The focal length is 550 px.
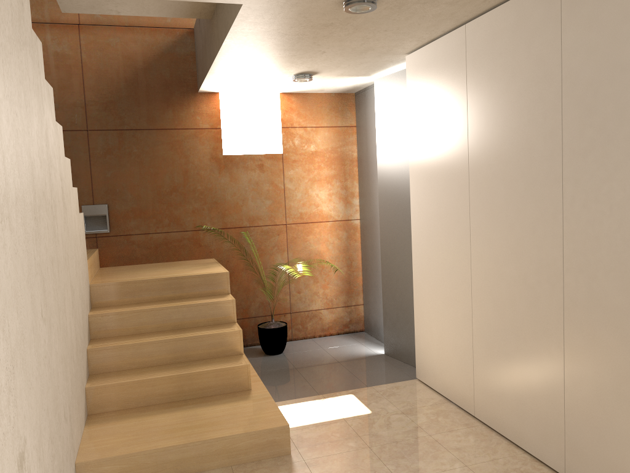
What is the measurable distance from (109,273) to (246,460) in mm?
2286

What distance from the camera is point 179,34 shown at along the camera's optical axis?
5.12 metres

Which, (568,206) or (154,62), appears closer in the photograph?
(568,206)

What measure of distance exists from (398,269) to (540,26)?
247cm

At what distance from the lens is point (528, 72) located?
9.24 feet

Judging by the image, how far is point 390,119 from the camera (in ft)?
15.4

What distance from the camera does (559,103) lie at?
263 cm

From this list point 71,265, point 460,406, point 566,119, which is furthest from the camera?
point 460,406

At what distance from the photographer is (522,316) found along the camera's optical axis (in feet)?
9.86

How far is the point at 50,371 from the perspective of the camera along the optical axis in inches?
92.9

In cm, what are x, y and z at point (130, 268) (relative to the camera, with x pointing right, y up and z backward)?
(-165, -29, -488)

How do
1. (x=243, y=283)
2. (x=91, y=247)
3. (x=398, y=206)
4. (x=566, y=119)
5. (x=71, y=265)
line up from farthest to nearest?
(x=243, y=283) → (x=91, y=247) → (x=398, y=206) → (x=71, y=265) → (x=566, y=119)

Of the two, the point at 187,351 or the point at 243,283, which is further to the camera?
the point at 243,283

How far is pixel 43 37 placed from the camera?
478cm

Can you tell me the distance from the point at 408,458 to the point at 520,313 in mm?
1027

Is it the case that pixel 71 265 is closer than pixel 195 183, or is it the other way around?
pixel 71 265

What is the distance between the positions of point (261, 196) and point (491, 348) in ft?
9.49

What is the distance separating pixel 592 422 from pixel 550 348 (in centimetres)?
39

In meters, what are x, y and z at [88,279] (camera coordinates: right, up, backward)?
(-1.68, -0.32, -4.05)

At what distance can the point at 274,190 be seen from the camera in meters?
5.49

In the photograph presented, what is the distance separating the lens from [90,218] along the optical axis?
16.5 ft

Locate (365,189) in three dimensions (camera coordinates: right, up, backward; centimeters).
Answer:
(51, 48, -558)

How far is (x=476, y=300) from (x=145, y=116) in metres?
3.43
